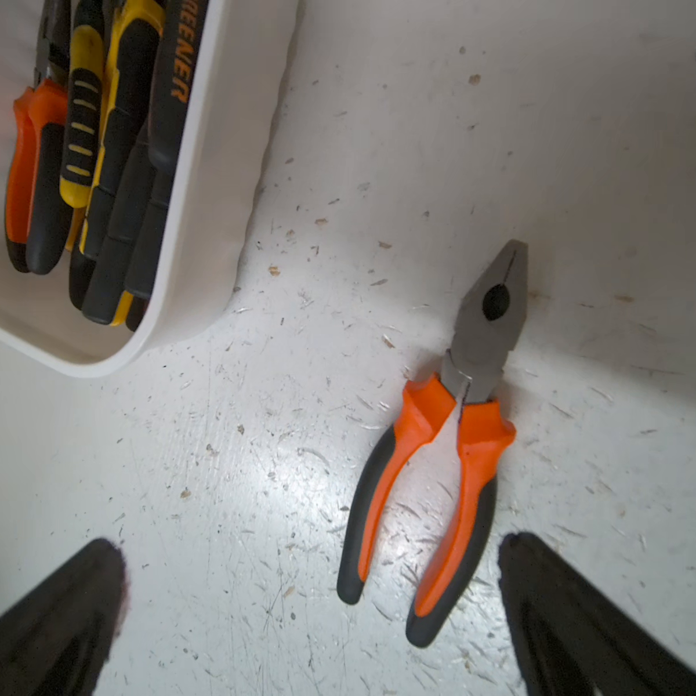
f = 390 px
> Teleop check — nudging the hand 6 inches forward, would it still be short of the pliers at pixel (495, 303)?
no
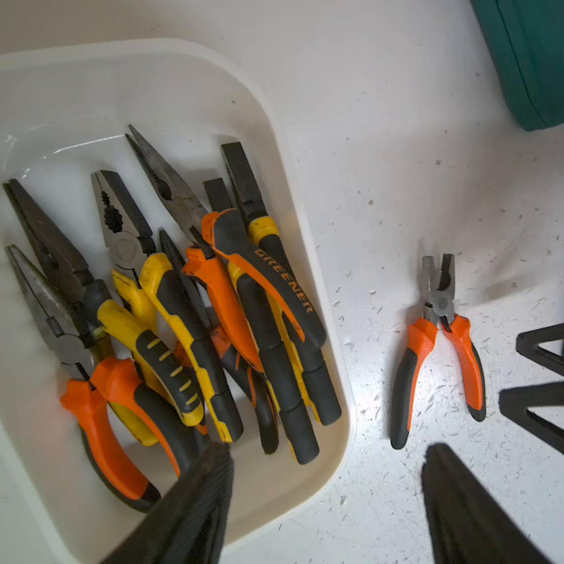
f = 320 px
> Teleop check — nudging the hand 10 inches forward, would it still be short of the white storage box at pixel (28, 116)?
no
